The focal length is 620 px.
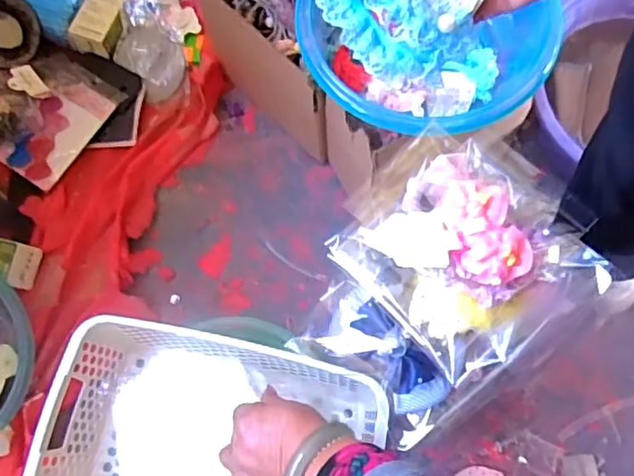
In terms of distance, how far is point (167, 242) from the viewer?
77.1 centimetres

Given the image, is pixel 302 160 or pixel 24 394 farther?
pixel 302 160

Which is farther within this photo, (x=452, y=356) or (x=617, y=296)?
(x=617, y=296)

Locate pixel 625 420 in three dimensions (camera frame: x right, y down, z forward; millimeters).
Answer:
(341, 201, 669)

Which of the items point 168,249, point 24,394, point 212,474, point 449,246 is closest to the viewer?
point 449,246

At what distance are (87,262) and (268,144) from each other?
269mm

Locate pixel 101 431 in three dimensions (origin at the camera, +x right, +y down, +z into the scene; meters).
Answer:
(-0.216, 0.194, 0.616)

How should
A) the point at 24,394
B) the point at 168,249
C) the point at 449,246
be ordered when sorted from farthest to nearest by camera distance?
1. the point at 168,249
2. the point at 24,394
3. the point at 449,246

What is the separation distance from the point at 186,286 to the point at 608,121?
0.49 meters

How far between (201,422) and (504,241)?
0.38 m

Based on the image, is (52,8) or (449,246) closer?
(449,246)

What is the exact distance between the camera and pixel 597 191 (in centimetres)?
52.1

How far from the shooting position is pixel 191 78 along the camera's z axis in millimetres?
814

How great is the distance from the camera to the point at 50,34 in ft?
2.72

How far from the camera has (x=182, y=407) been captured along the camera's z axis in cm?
64.6

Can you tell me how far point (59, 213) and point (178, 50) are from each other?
26.3cm

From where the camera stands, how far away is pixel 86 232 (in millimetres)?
765

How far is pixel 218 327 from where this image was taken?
650 mm

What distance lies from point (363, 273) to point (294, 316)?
0.26m

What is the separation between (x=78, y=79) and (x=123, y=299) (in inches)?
11.99

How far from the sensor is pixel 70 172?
796 mm

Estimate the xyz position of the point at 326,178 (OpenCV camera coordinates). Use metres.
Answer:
(0.012, -0.075, 0.779)

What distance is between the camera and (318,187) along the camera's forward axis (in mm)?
778
